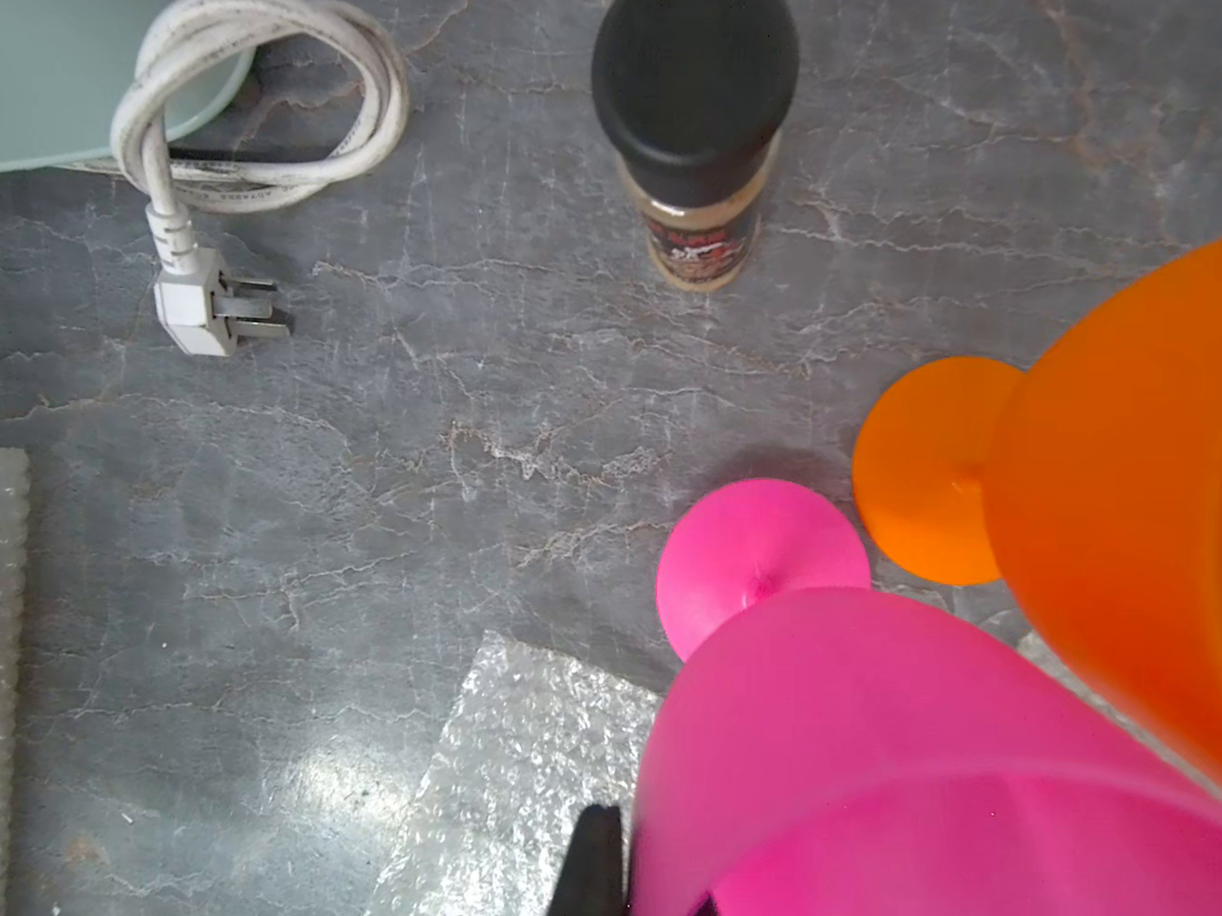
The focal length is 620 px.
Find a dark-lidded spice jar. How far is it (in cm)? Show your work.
Pixel: (696, 41)
Edge pixels: (592, 90), (777, 139)
Apparent span = sqrt((777 - 592)^2 + (139 - 90)^2) = 191 px
Actual span: about 3.8 cm
Depth = focal length * actual span / apparent span = 620 * 3.8 / 191 = 12.3 cm
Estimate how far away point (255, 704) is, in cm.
25.0
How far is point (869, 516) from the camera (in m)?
0.222
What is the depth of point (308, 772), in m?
0.249
